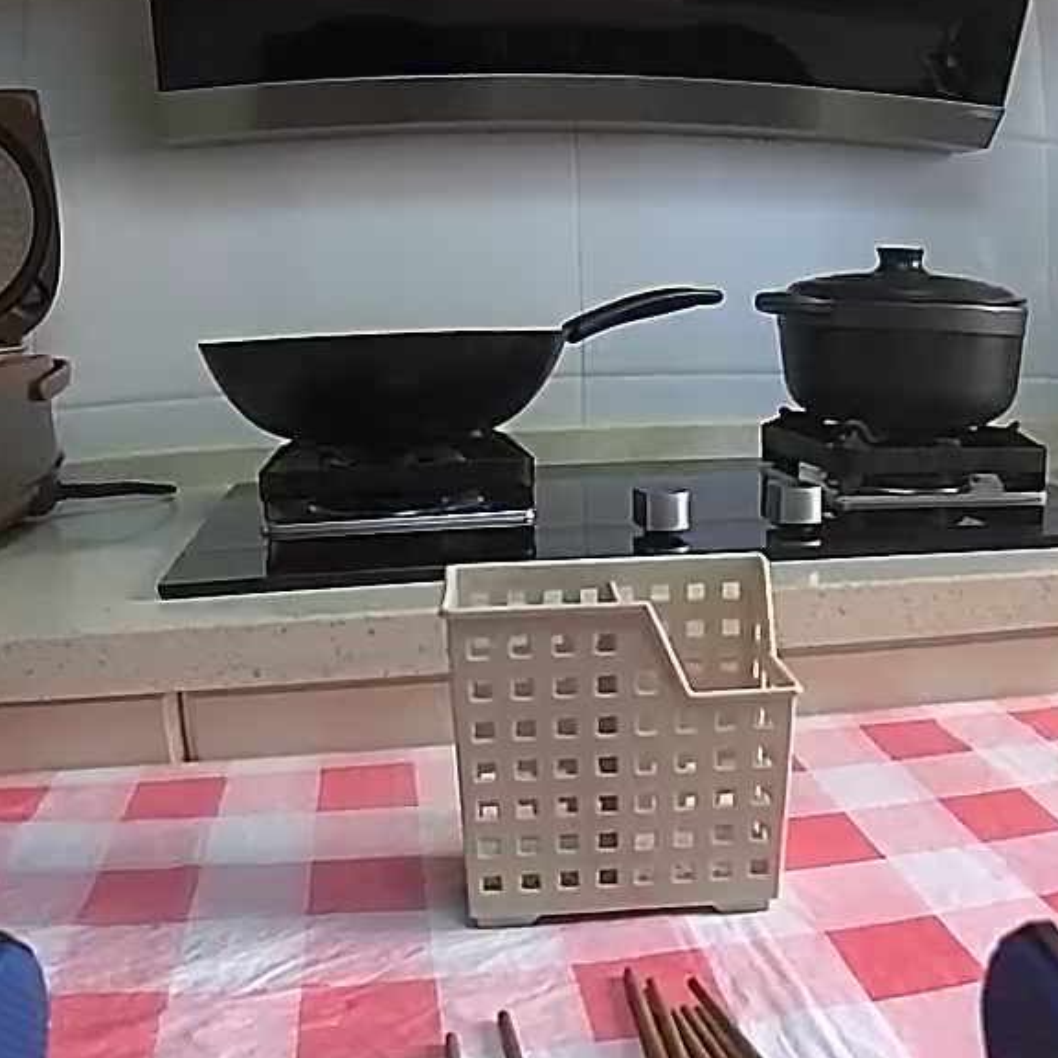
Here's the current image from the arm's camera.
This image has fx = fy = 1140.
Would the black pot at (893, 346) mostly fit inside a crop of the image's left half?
no

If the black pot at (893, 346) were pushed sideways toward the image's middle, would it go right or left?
left

